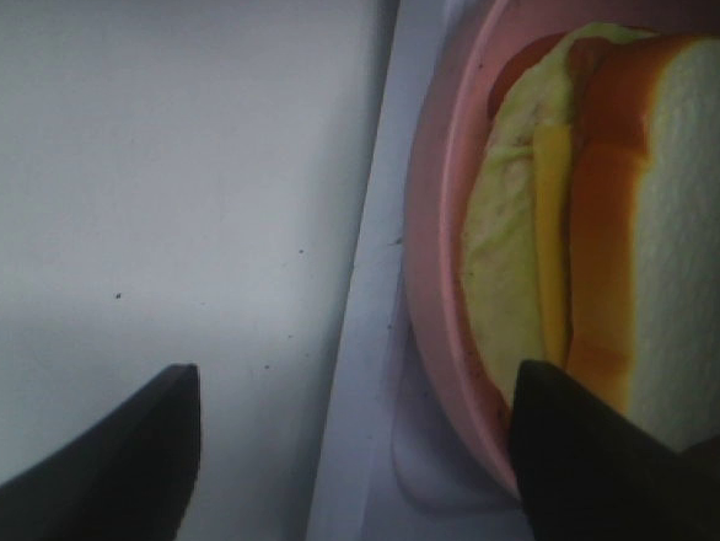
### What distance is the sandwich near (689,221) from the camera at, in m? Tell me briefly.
Measured from the camera, the sandwich near (689,221) is 0.171 meters away.

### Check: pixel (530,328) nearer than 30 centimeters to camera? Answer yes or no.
yes

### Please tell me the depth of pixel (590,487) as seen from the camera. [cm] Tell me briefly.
The camera sees pixel (590,487) at a depth of 9.1 centimeters.

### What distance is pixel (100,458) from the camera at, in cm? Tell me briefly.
In camera coordinates, pixel (100,458) has a depth of 8.3 centimeters.

